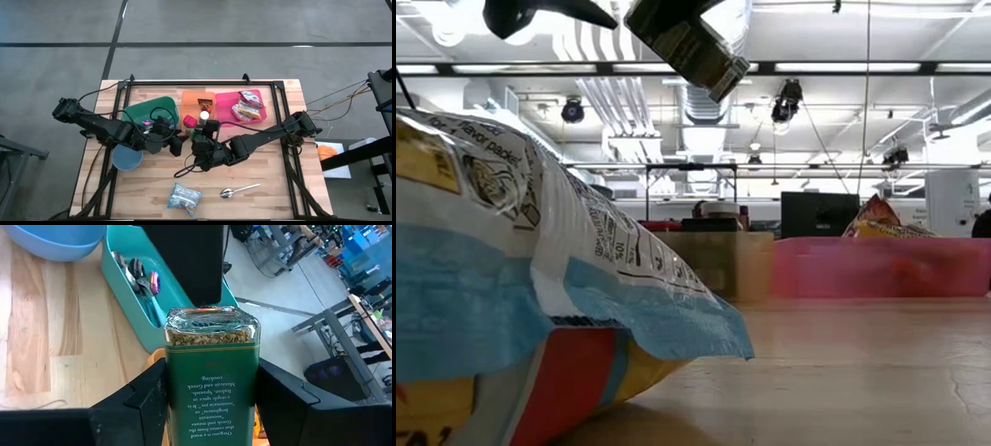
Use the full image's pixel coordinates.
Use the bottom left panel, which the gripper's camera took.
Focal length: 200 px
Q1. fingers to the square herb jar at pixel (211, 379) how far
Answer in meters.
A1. My estimate: 0.024 m.

